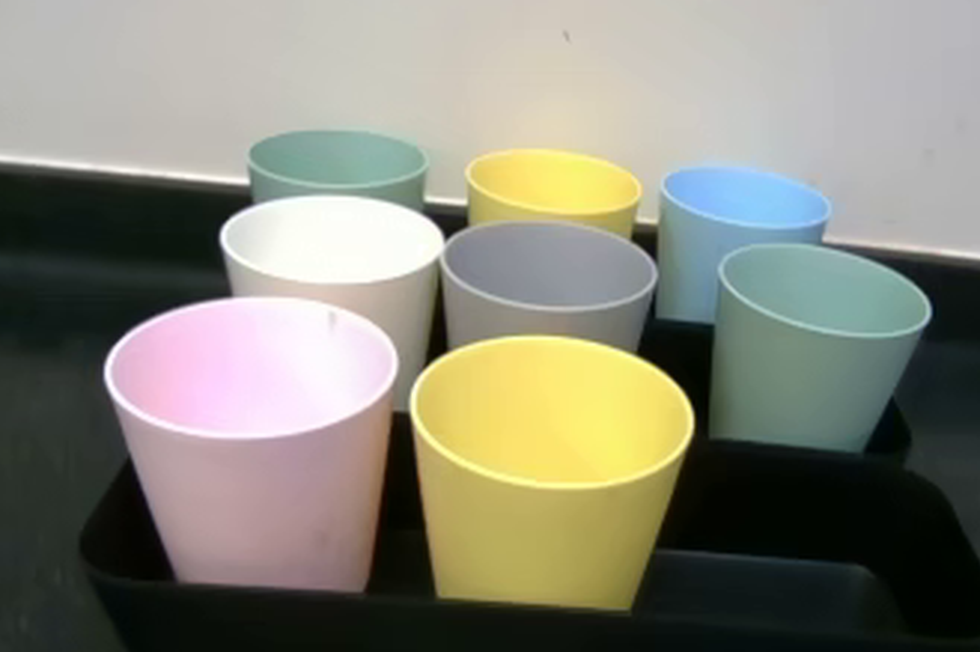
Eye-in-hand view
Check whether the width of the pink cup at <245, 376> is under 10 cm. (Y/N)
Y
